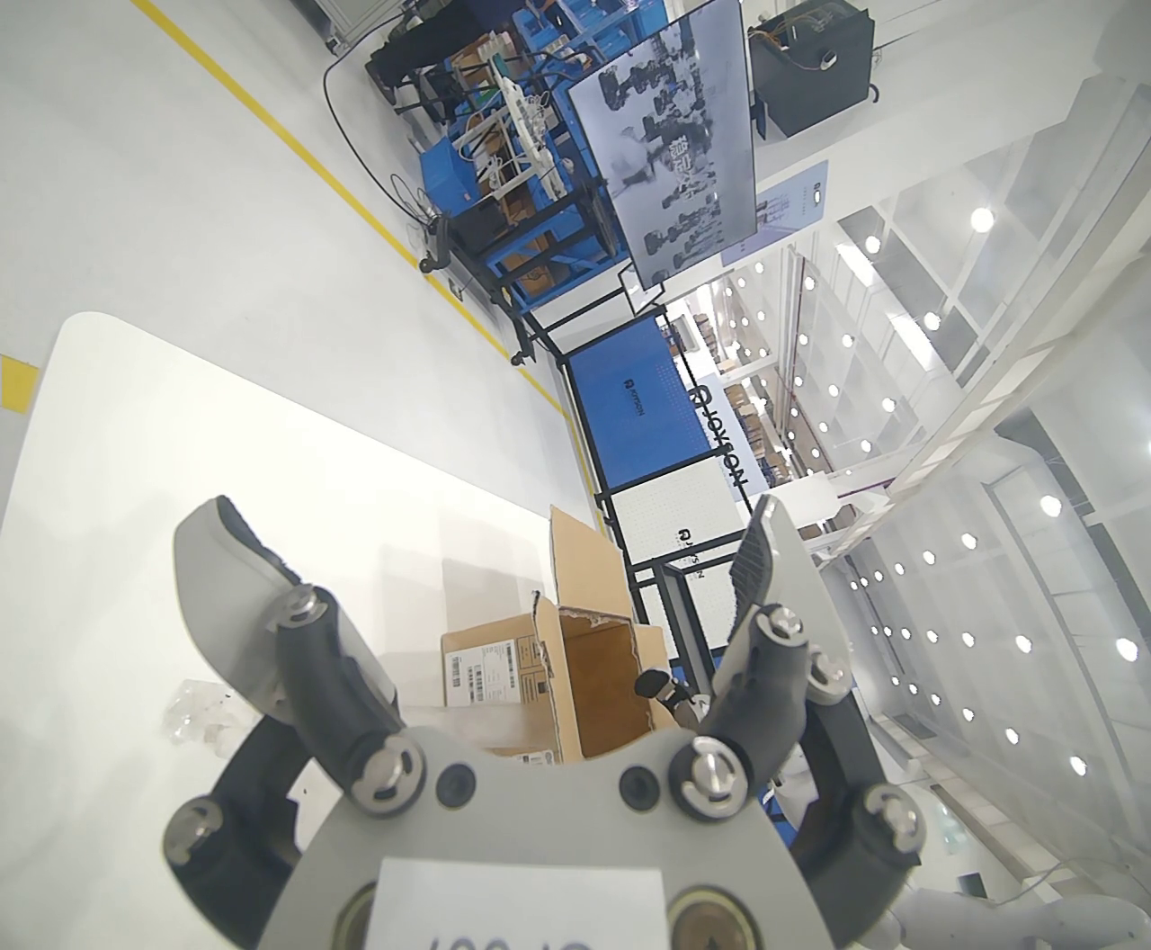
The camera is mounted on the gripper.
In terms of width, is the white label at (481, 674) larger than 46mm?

yes

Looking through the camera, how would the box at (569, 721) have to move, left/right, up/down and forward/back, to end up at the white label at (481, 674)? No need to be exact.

96mm left, 21mm up and 57mm forward

